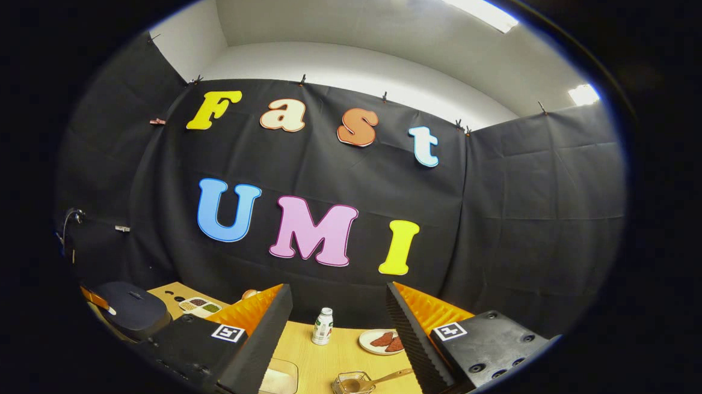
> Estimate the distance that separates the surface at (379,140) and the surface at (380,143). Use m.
It comes to 0.020 m.
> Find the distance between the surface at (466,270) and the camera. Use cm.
82.2 cm, roughly.
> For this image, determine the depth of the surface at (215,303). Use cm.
Around 56.8 cm.
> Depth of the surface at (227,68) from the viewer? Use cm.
101.0 cm, roughly.
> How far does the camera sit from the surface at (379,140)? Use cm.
96.8 cm.
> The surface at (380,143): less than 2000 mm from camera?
yes
